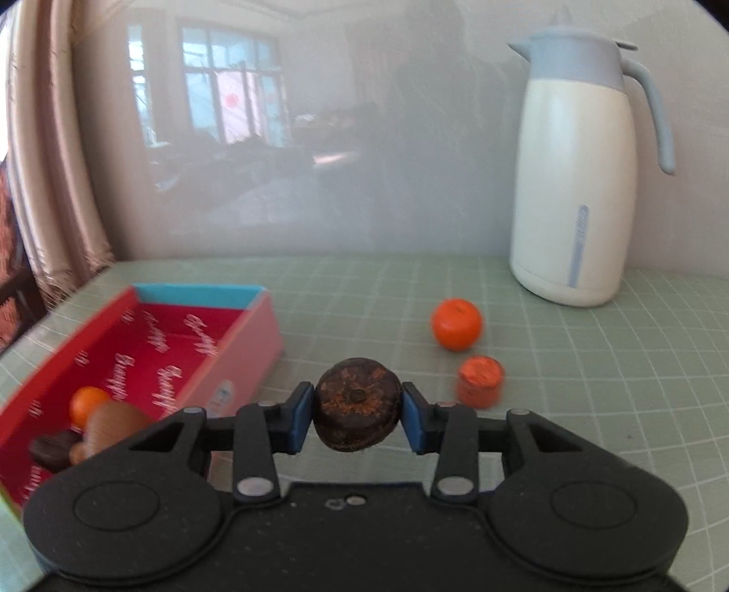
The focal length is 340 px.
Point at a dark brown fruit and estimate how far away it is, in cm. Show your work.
Pixel: (358, 397)
Endpoints: (357, 358), (357, 450)
Apparent size = 450 - 358 = 92 px
Actual size ≈ 3.3 cm
Distance from the camera = focal length · actual size / apparent size = 340 · 3.3 / 92 = 12.2 cm
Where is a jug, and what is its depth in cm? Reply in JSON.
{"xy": [578, 153], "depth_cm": 21.8}
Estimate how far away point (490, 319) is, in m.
0.286
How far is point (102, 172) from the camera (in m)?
0.513
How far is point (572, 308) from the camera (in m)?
0.282
